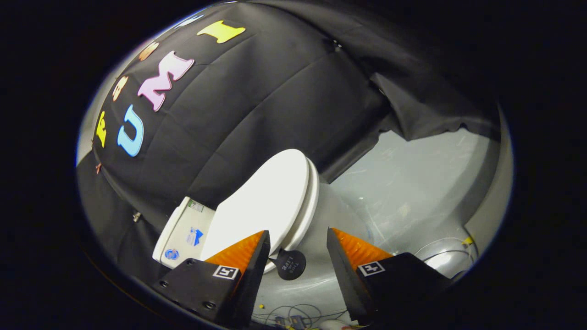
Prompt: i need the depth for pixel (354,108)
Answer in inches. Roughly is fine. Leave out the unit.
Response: 28

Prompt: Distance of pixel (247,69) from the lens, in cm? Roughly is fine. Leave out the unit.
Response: 50

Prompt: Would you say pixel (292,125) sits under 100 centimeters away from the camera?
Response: Yes.

